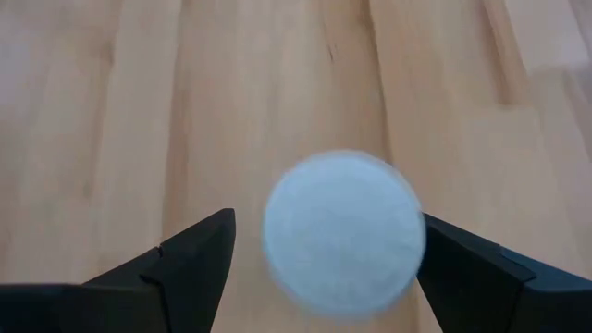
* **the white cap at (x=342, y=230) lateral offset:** right: 0.1 in
